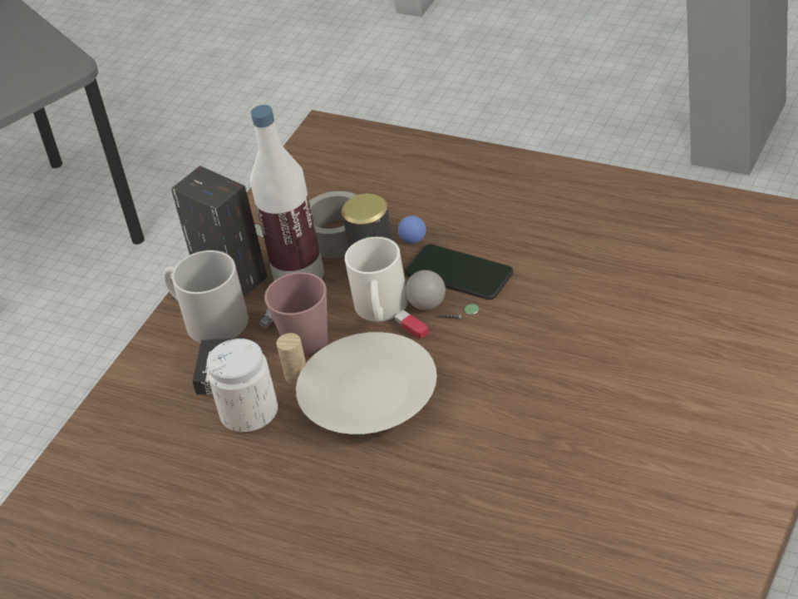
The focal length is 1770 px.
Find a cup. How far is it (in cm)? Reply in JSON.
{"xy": [300, 309], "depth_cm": 251.0}
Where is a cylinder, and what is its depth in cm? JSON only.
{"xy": [291, 356], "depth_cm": 241.5}
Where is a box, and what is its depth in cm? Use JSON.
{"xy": [220, 222], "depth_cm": 249.3}
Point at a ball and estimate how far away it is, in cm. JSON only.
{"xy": [411, 230], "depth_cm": 260.8}
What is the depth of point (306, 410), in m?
2.377
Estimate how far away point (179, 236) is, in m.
3.842
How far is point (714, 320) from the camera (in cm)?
243.3
